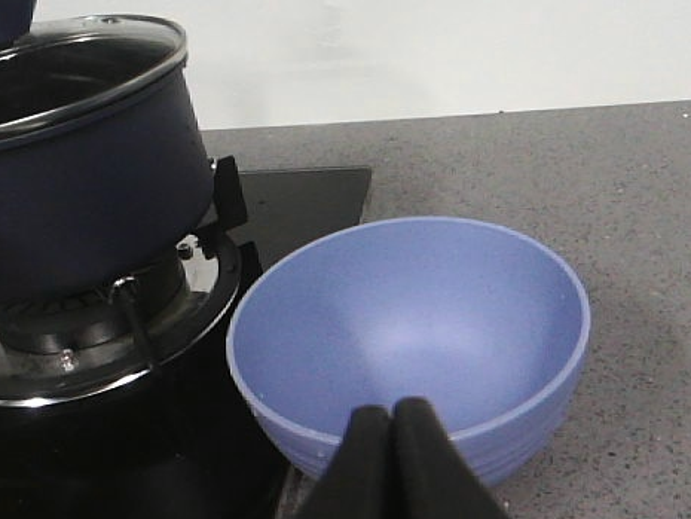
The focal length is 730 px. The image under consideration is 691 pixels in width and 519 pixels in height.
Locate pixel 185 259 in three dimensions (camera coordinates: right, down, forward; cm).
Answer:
(-10.4, 0.0, 48.2)

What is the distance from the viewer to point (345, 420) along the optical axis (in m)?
0.344

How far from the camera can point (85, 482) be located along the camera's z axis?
34.3 cm

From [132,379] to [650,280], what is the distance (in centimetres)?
29.3

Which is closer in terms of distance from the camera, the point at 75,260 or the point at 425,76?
the point at 75,260

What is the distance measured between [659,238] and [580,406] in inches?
6.25

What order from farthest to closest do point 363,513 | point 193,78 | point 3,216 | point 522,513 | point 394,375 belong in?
point 193,78 → point 394,375 → point 3,216 → point 522,513 → point 363,513

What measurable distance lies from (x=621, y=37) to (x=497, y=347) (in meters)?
0.363

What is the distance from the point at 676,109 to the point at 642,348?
0.305 metres

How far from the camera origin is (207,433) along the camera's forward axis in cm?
35.8

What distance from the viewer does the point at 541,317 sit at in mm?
331

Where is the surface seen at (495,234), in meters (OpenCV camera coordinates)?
(0.073, -0.012, 0.348)

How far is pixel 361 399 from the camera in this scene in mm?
354

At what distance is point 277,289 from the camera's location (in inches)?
13.46

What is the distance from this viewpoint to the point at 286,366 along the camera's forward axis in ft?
1.101

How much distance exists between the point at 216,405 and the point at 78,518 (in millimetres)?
79

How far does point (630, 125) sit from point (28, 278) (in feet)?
1.496

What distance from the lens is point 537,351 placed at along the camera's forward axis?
33.5 centimetres

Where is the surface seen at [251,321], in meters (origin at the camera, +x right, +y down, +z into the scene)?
(-0.041, 0.027, 0.323)

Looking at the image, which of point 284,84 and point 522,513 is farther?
point 284,84

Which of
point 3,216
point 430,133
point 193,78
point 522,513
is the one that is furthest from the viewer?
point 193,78

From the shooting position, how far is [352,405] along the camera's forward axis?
351mm

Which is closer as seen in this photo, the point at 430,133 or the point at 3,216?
the point at 3,216
